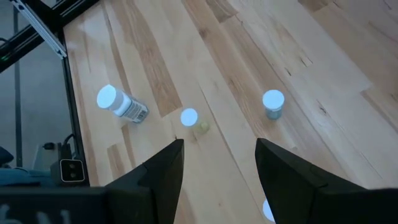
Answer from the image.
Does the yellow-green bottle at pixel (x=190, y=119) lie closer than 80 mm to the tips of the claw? no
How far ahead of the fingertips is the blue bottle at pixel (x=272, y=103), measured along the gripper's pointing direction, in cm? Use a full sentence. Along the gripper's pointing direction, the blue bottle at pixel (x=272, y=103) lies ahead of the fingertips by 14.8 cm.
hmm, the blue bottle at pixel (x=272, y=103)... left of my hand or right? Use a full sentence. To grasp the blue bottle at pixel (x=272, y=103), the jaws have to slide right.
